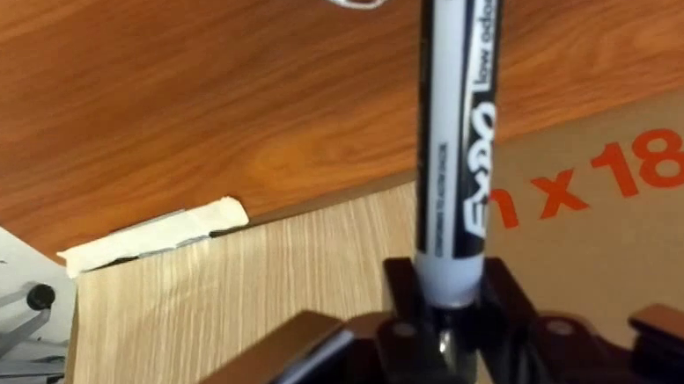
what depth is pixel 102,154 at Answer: ~310 mm.
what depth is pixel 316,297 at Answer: ~315 mm.
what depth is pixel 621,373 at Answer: ~103 mm.
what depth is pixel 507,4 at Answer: ~257 mm.
